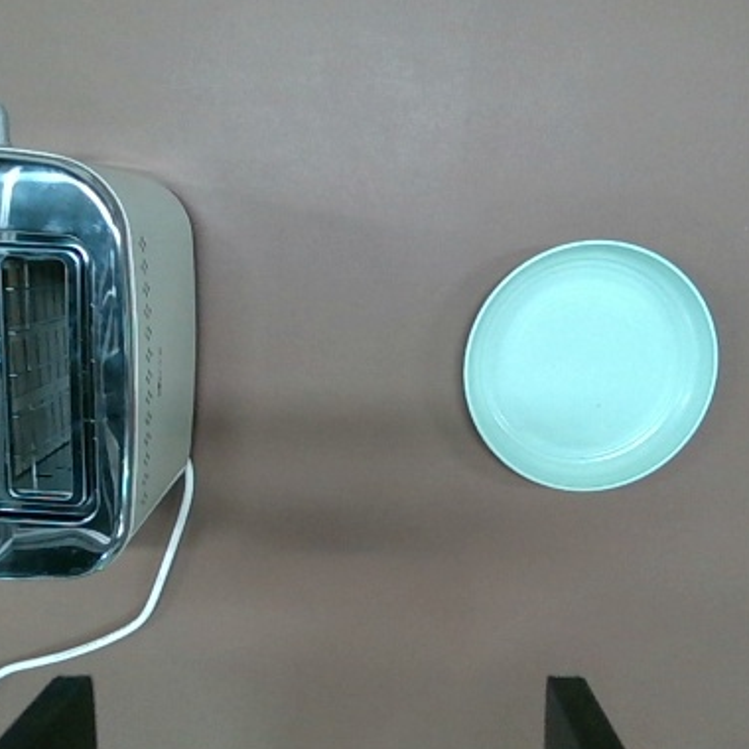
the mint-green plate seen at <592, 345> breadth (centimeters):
19.9
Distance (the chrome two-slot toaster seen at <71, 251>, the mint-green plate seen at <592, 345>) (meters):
0.392
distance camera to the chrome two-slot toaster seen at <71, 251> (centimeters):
41.5
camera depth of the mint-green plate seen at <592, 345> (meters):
0.608
